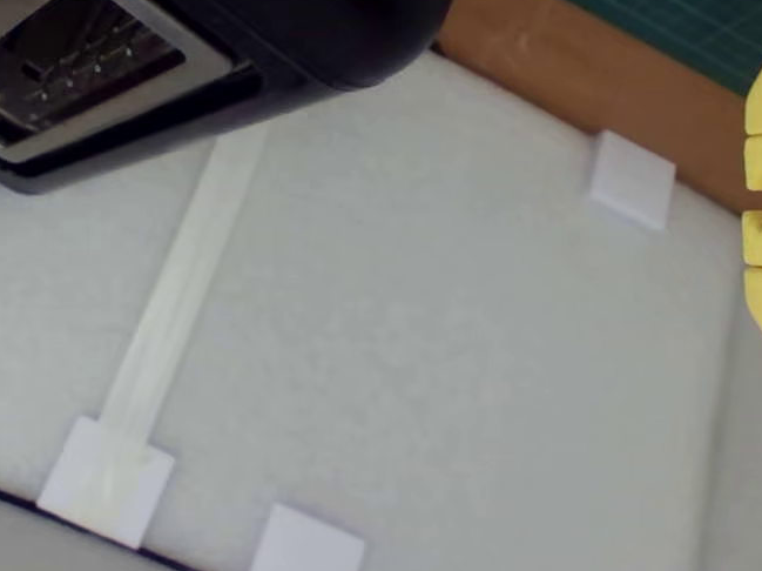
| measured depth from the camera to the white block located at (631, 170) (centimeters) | 78 |
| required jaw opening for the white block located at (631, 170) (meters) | 0.08 |
